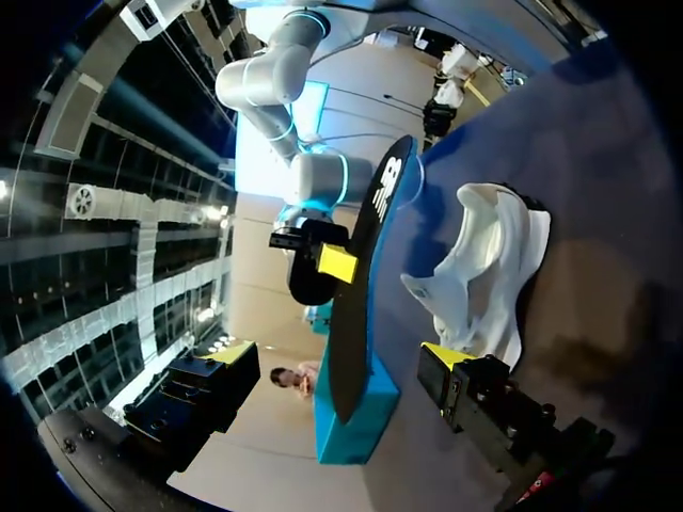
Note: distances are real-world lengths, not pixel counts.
Question: Kindly provide the distance between pixel (215, 158) and pixel (461, 89).
Answer: Around 16.9 ft

Question: From the camera, how far is pixel (215, 158)?
Answer: Around 14.5 ft

Question: What's the 3D distance pixel (270, 266) to pixel (185, 193)?
Answer: Around 11.0 ft

Question: Please identify which of pixel (426, 164) and pixel (185, 193) is nearest the camera.
Answer: Pixel (426, 164)

Question: In this image, is pixel (248, 78) over 1.7 ft away from the camera?
Answer: No

Question: Of the two, pixel (415, 113) and pixel (461, 89), which is closest to the camera?
Answer: Pixel (461, 89)

Question: Find the distance between pixel (270, 266) and the camera.
Answer: Around 7.9 ft

Question: Estimate how far pixel (426, 164) lies from pixel (248, 78) in the physical scene.
Answer: Around 1.7 ft

